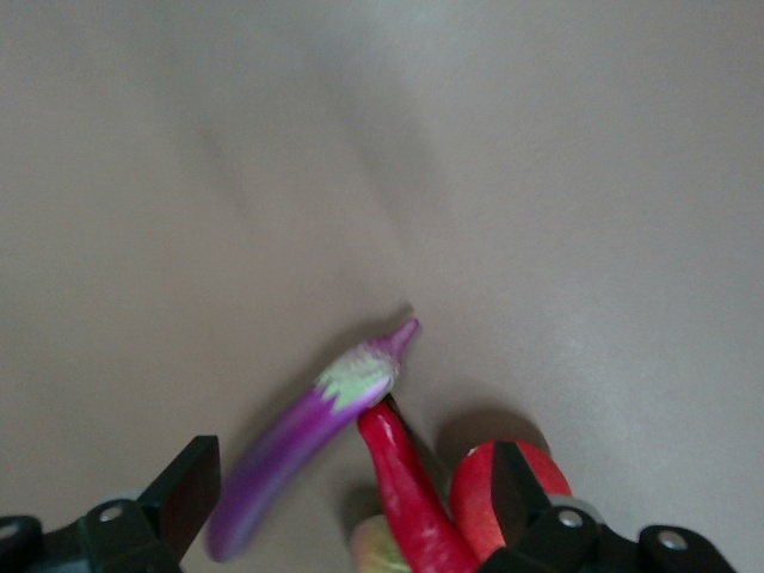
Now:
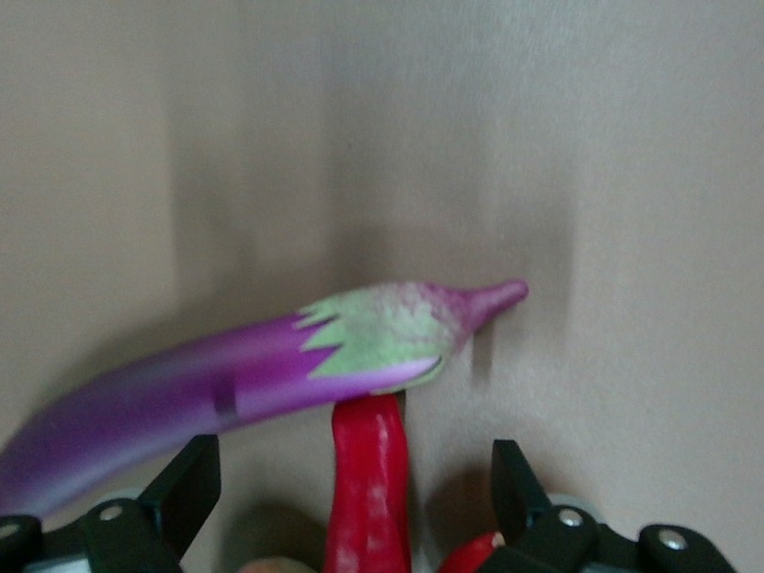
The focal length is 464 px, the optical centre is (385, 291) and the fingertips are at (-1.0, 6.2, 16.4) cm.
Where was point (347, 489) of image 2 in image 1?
[380, 464]
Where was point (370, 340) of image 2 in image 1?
[350, 383]
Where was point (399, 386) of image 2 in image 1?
[379, 397]
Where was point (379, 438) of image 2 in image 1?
[384, 428]
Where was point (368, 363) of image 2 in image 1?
[355, 394]
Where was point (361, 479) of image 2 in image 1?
[385, 455]
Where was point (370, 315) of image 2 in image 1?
[345, 371]
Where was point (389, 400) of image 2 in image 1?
[380, 406]
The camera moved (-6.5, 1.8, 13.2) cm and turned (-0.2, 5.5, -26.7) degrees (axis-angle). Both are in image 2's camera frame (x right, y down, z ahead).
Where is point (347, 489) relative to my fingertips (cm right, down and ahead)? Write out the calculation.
Same point in image 1: (380, 464)
Lens distortion: small
Corrected for the turn = (380, 464) rotated by (0.2, -5.5, 26.7) degrees = (259, 433)
Shift in x = 259 − 347 = -88 px
Pixels from centre = 259 − 385 = -126 px
Depth = (focal length × move right − pixels from centre × move ahead) / shift = (464 × (-6.5) − (-126) × 13.2) / (-88) = (-3016 − (-1663.2)) / (-88) = -1352.8 / (-88) = 15.4 cm
Right of the camera = (x − centre x) × depth / focal length = (347 − 385) × 15.4 / 464 = -1.3 cm
Down from the camera = (y − centre y) × depth / focal length = (489 − 291) × 15.4 / 464 = 6.6 cm
Offset = (right, down, depth) − fingertips = (-1.3, 6.6, 15.4) − (-1.0, 6.2, 16.4) = (-0.3, 0.4, -1.0) cm
Would the fingertips close on that exact spot? yes
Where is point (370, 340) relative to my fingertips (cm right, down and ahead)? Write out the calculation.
Same point in image 1: (350, 383)
Lens distortion: small
Corrected for the turn = (350, 383) rotated by (0.2, -5.5, 26.7) degrees = (268, 347)
Shift in x = 268 − 370 = -102 px
Pixels from centre = 268 − 385 = -117 px
Depth = (focal length × move right − pixels from centre × move ahead) / shift = (464 × (-6.5) − (-117) × 13.2) / (-102) = (-3016 − (-1544.4)) / (-102) = -1471.6 / (-102) = 14.4 cm
Right of the camera = (x − centre x) × depth / focal length = (370 − 385) × 14.4 / 464 = -0.5 cm
Down from the camera = (y − centre y) × depth / focal length = (340 − 291) × 14.4 / 464 = 1.5 cm
Offset = (right, down, depth) − fingertips = (-0.5, 1.5, 14.4) − (-1.0, 6.2, 16.4) = (0.5, -4.7, -2.0) cm
Would the fingertips close on that exact spot? no
